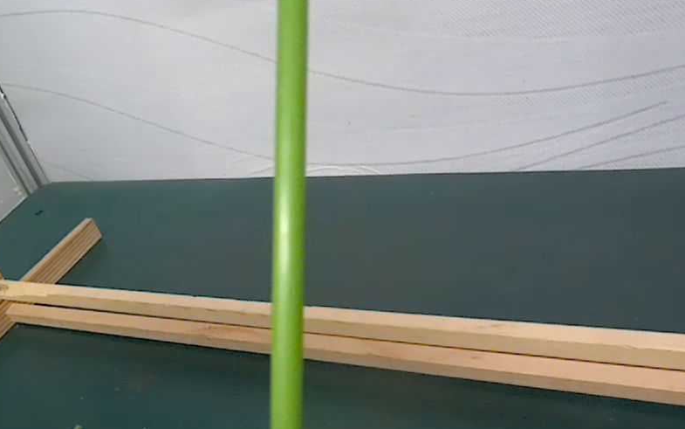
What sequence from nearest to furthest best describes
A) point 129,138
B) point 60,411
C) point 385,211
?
point 60,411 < point 385,211 < point 129,138

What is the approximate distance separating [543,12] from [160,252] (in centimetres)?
40.0

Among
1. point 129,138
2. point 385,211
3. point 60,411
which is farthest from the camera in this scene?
point 129,138

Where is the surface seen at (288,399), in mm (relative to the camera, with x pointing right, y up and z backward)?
(-8, -26, -85)

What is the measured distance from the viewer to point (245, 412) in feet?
1.27

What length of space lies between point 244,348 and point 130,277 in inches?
7.97

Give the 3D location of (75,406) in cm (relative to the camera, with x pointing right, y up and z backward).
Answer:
(-21.0, -14.0, -42.3)

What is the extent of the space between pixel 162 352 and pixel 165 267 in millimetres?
130

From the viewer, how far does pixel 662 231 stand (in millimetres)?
471

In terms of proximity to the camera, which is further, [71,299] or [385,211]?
[385,211]

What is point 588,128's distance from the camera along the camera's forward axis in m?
0.56

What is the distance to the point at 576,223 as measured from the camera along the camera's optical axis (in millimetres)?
501

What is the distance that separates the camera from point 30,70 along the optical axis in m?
0.75

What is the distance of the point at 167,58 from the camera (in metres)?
0.67

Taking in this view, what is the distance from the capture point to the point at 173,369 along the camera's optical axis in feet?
1.45

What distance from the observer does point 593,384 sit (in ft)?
1.13

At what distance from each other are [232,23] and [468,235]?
12.28 inches

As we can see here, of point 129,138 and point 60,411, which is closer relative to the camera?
point 60,411

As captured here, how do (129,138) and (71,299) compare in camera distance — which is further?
(129,138)

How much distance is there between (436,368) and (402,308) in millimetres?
78

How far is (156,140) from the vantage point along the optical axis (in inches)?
28.91

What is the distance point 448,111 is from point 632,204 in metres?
0.18

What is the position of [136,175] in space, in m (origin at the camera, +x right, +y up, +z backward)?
(-0.276, 0.047, -0.774)
